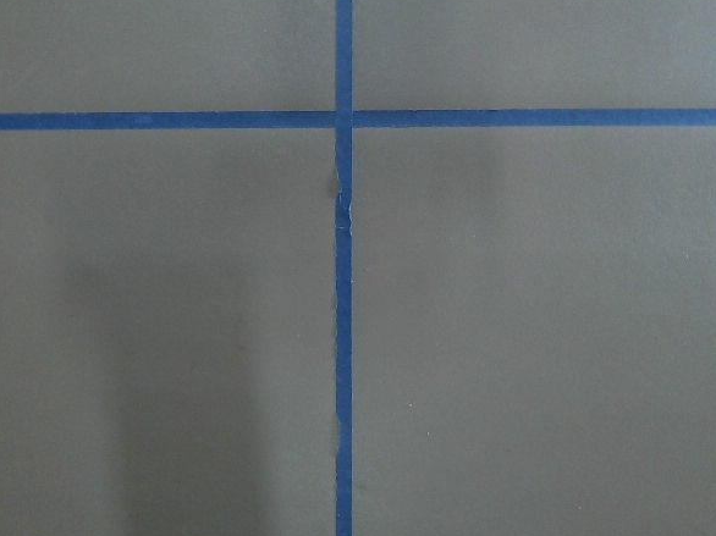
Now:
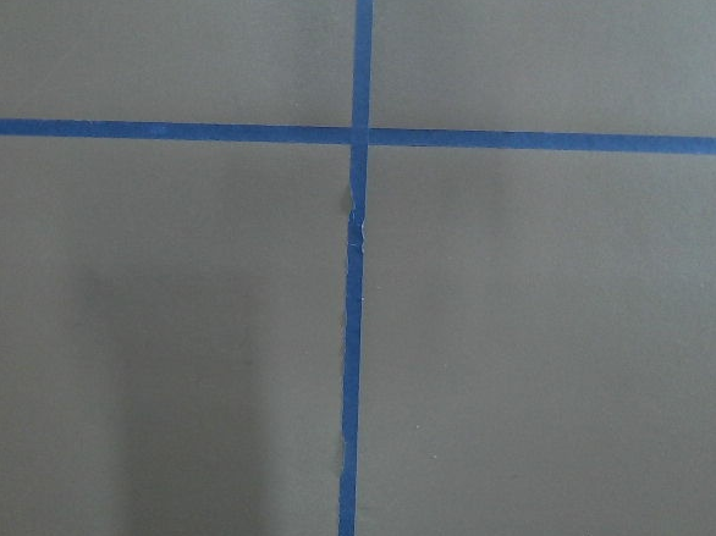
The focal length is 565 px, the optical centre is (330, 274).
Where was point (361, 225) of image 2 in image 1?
[348, 208]
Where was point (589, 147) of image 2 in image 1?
[572, 122]
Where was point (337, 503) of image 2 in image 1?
[334, 483]
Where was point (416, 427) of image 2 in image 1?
[409, 406]
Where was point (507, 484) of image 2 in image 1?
[501, 458]
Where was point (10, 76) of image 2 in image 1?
out of view
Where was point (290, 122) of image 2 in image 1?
[274, 107]
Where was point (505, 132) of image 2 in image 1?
[488, 110]
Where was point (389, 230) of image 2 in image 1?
[376, 211]
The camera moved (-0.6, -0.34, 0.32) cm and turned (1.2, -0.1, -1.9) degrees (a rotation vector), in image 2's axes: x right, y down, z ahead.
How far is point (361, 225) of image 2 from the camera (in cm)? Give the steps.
In image 1: (348, 208)
Lens distortion: small
Without the rotation = (348, 208) rotated by (-1.2, 0.1, 1.9) degrees = (351, 221)
Shift in x = 351 - 361 = -10 px
Pixels from centre = 351 - 330 = 21 px
Depth = (focal length * move right - pixels from centre * move ahead) / shift = (565 * (-0.6) - 21 * 0.32) / (-10) = (-339 - 6.72) / (-10) = -345.72 / (-10) = 34.6 cm
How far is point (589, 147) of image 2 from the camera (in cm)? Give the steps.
In image 1: (572, 122)
Lens distortion: small
Without the rotation = (572, 122) rotated by (-1.2, 0.1, 1.9) degrees = (577, 143)
Shift in x = 577 - 589 = -12 px
Pixels from centre = 577 - 330 = 247 px
Depth = (focal length * move right - pixels from centre * move ahead) / shift = (565 * (-0.6) - 247 * 0.32) / (-12) = (-339 - 79.04) / (-12) = -418.04 / (-12) = 34.8 cm
